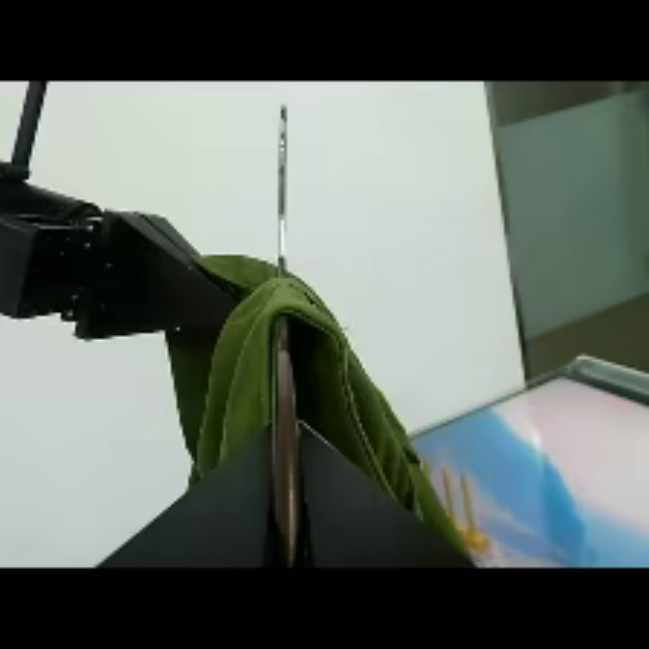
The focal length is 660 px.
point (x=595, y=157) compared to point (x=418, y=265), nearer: point (x=418, y=265)
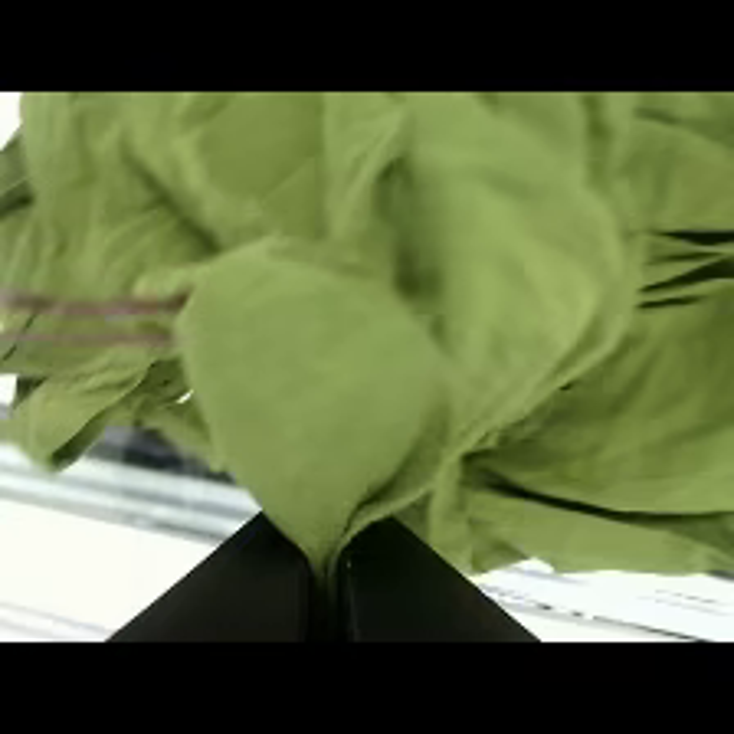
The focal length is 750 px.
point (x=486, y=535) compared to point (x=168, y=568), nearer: point (x=486, y=535)
